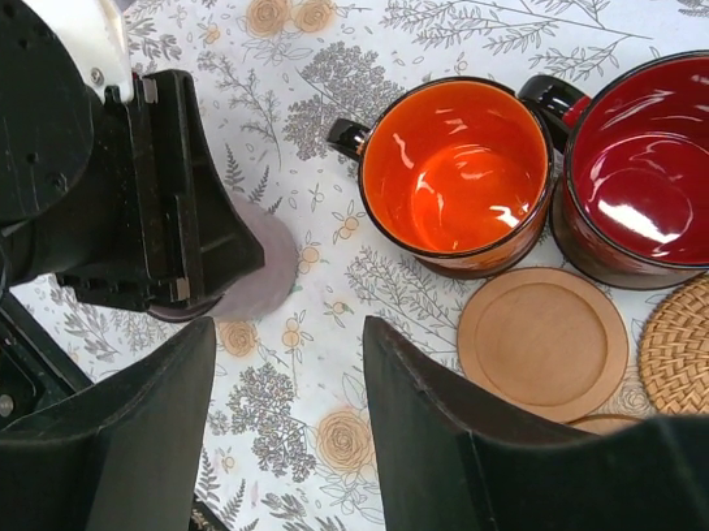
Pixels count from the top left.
If the camera pans left, will the red cup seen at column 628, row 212 drift toward the middle of the frame?
no
If the camera pans left, does the red cup leave the frame later or earlier than whatever is at the centre right now?
earlier
